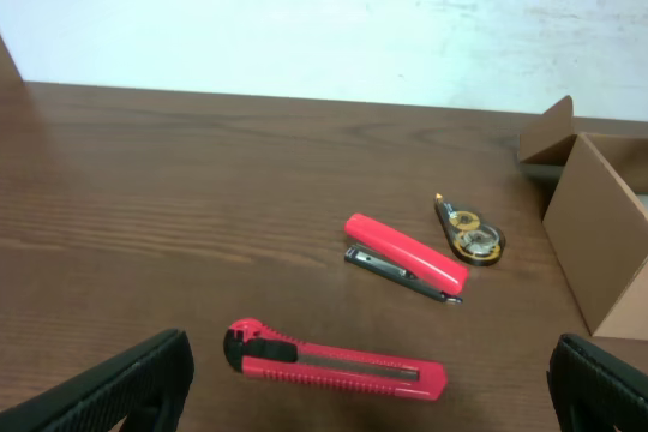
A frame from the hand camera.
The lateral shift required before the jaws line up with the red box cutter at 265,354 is 2.6 in left.
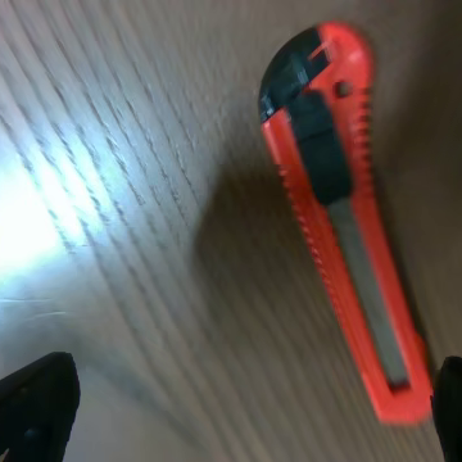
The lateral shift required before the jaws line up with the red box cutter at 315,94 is 0.8 in right.
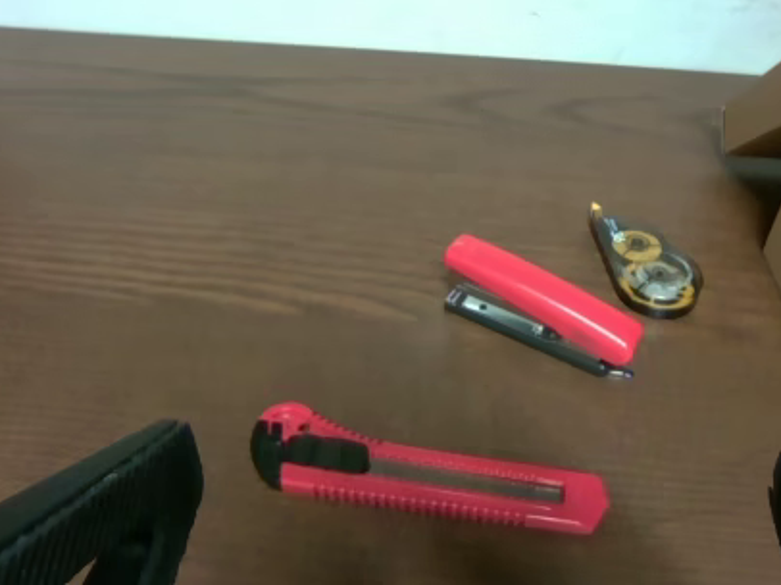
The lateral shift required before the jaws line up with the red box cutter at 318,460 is 2.6 in left.
